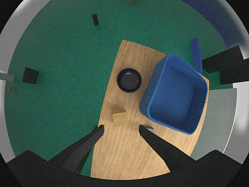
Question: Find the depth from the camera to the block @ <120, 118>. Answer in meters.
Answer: 0.241 meters.

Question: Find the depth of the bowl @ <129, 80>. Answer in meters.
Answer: 0.286 meters.

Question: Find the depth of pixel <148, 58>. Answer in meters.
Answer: 0.299 meters.

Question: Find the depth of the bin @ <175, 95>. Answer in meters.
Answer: 0.300 meters.

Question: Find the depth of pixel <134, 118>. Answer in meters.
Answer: 0.288 meters.

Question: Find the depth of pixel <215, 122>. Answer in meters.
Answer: 0.344 meters.

